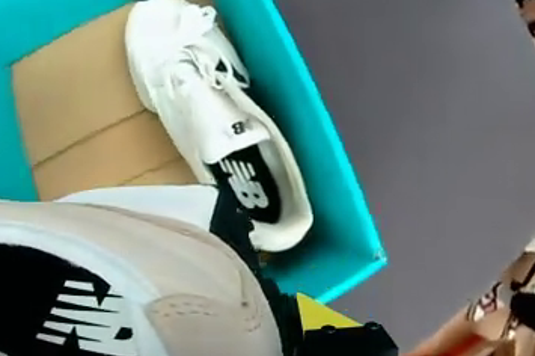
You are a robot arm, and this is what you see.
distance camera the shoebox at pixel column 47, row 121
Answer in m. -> 0.302 m
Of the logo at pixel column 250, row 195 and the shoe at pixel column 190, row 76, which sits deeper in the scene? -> the logo
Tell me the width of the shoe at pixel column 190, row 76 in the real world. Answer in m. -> 0.073 m
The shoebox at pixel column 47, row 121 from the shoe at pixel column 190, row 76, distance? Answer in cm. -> 19.9 cm
